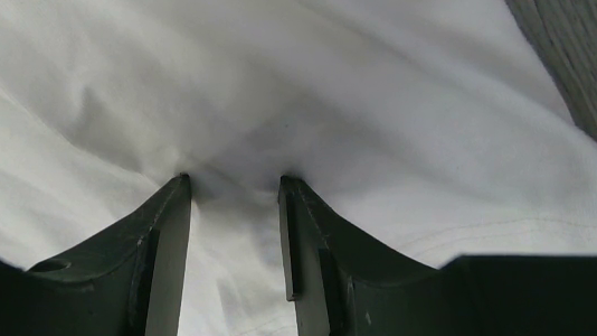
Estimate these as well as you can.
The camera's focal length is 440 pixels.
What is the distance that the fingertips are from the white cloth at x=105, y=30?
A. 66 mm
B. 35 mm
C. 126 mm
A. 66 mm

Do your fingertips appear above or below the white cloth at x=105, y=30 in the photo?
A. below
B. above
A. below

